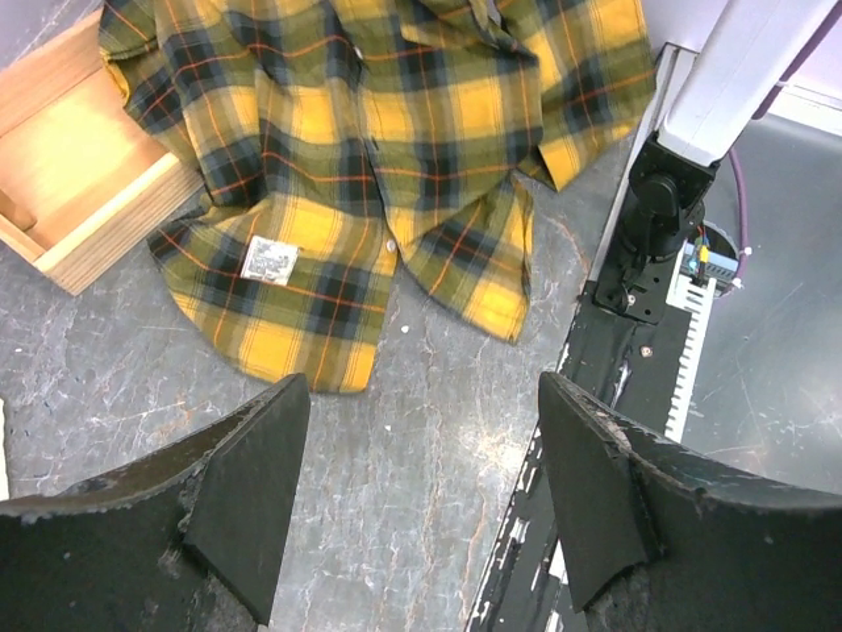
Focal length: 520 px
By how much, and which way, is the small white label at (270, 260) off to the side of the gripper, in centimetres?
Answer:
Should be 15.0 centimetres to the left.
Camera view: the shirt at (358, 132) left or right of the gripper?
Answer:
Should be left.
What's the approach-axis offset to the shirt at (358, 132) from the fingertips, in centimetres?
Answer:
Approximately 38.0 centimetres.
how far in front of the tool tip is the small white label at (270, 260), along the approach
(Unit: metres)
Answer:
Approx. 0.281 metres.
